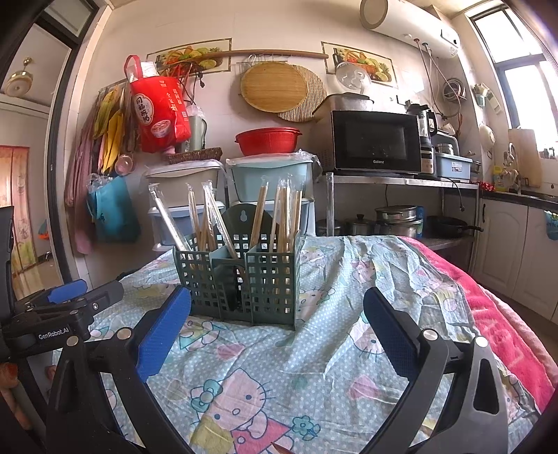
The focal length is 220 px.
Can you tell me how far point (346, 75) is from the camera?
3.457ft

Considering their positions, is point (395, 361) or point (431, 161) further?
point (431, 161)

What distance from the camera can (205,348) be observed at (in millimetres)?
228

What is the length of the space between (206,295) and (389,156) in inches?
32.83

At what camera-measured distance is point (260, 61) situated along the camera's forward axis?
3.272 ft

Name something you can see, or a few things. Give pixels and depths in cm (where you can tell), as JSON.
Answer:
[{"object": "microwave", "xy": [375, 141], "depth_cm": 76.2}, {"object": "caddy", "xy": [244, 279], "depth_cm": 27.1}, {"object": "pink towel", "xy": [488, 307]}]

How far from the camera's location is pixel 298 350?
221 millimetres

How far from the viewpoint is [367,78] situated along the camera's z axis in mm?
1011

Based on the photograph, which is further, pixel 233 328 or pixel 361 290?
pixel 361 290

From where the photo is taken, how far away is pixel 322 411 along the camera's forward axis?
13.4cm

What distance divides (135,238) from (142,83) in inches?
33.65

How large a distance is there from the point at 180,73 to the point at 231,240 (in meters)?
1.238

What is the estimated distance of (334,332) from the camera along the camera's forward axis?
0.247m

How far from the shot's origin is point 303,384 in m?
0.170

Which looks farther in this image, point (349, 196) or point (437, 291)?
point (349, 196)

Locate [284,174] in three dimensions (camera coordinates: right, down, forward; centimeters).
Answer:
(2.9, -21.2, 80.6)

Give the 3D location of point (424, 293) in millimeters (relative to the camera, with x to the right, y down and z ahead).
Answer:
(244, 105, 280)

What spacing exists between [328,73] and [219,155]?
2.937 ft
